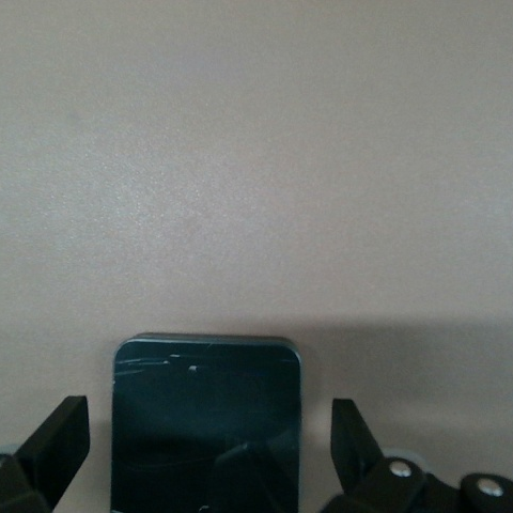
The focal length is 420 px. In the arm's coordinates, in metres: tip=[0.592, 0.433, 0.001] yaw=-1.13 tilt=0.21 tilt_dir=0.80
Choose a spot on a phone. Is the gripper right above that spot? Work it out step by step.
Phone: pixel (206, 405)
Going straight down, the gripper lands at: (213, 408)
Error right in the image ≈ -0.002 m
Error up in the image ≈ 0.003 m
Image right, in the arm's axes = (cos(yaw), sin(yaw)) = (cos(-1.13), sin(-1.13)) = (0.427, -0.904)
Image up, in the arm's axes = (-sin(yaw), cos(yaw)) = (0.904, 0.427)
Move = error right × image right + error up × image up = -0.002 × (0.427, -0.904) + 0.003 × (0.904, 0.427) = (0.002, 0.003) m
Goal = tip + move = (0.592, 0.433) + (0.002, 0.003) = (0.594, 0.436) m
Length of the move = √(0.002² + 0.003²) = 0.004 m
Lined up (within 0.02 m)? 0.004 < 0.02, so yes
